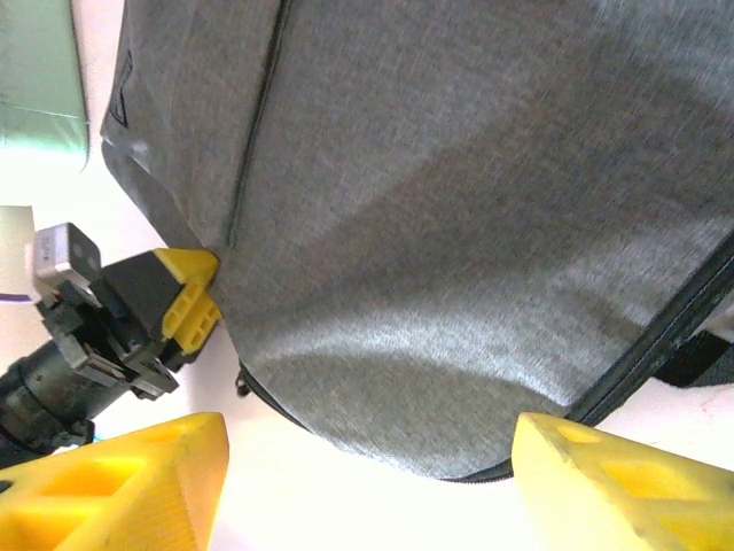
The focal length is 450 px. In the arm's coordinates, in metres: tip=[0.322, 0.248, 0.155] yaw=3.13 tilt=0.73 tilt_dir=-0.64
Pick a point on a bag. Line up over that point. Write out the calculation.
Bag: pixel (462, 206)
Spot straight below the gripper: (507, 358)
Error right in the picture ≈ -0.021 m
Error up in the picture ≈ 0.056 m
Picture right, in the arm's axes = (cos(yaw), sin(yaw)) = (cos(3.13), sin(3.13)) = (-1.000, 0.012)
Picture up, in the arm's axes = (-sin(yaw), cos(yaw)) = (-0.012, -1.000)
Move = error right · picture right + error up · picture up = -0.021 · (-1.000, 0.012) + 0.056 · (-0.012, -1.000) = (0.020, -0.056) m
Goal = tip + move = (0.322, 0.248) + (0.020, -0.056) = (0.342, 0.192) m
Distance to move = √(0.020² + (-0.056)²) = 0.059 m
Lined up already (within 0.02 m)? 0.059 ≥ 0.02, so no
